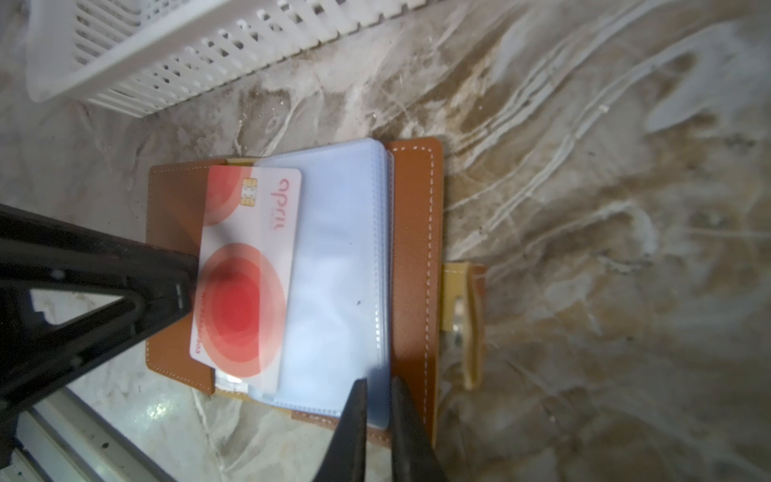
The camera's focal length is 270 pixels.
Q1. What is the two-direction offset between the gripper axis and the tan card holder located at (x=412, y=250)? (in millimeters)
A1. 12 mm right, 44 mm up

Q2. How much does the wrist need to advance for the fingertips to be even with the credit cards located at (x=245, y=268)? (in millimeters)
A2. About 32 mm

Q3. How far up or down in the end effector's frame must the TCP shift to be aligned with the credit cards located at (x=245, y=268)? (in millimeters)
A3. 28 mm up

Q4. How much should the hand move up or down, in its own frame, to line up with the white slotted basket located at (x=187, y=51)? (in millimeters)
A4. 102 mm up

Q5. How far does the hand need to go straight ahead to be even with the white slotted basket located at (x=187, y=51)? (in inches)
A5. About 2.7 in

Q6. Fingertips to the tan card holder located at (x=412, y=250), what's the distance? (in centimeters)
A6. About 4.9 cm

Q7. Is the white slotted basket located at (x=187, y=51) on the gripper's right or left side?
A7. Left

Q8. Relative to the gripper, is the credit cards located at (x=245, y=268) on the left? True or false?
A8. True

